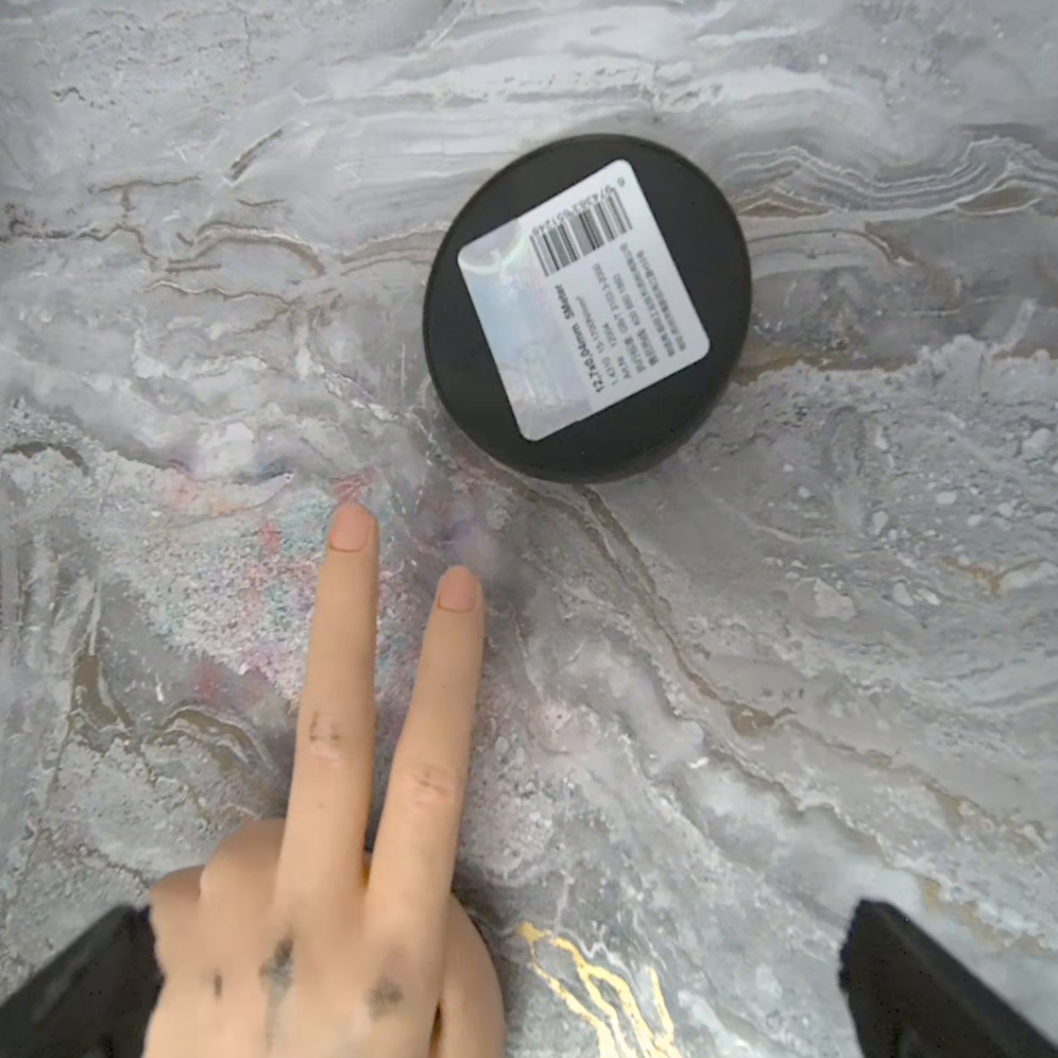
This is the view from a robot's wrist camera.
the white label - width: 5.0 cm
